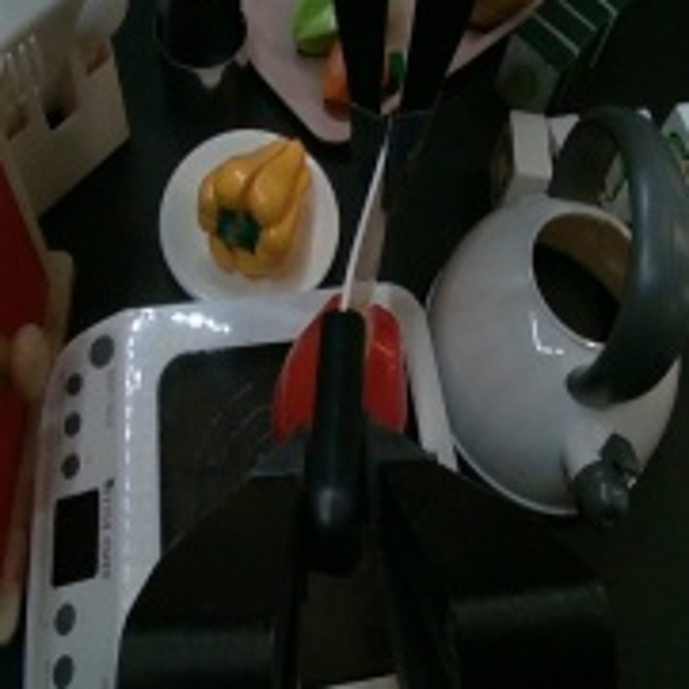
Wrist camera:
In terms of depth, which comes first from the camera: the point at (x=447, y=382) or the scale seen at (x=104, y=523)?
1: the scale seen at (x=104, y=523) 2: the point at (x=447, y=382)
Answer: 1: the scale seen at (x=104, y=523)
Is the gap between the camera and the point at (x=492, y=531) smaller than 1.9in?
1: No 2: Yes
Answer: 1: No
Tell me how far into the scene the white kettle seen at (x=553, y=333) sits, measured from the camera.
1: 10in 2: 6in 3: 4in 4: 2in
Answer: 1: 10in
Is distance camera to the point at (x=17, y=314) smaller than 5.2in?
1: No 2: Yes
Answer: 1: No
